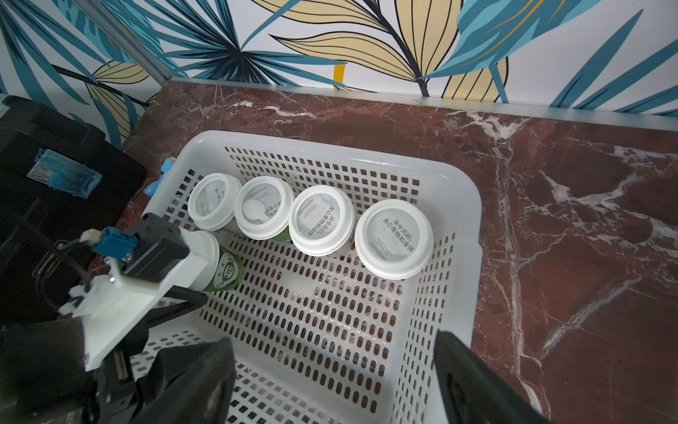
Edge to edge, the yogurt cup at x=394, y=233 spans 69 mm.
Depth-wise, of the small blue fitting at x=116, y=245 and the yogurt cup at x=394, y=233, the nearer is the small blue fitting.
A straight line from the yogurt cup at x=394, y=233 to the small blue fitting at x=116, y=245 would be 205 mm long.
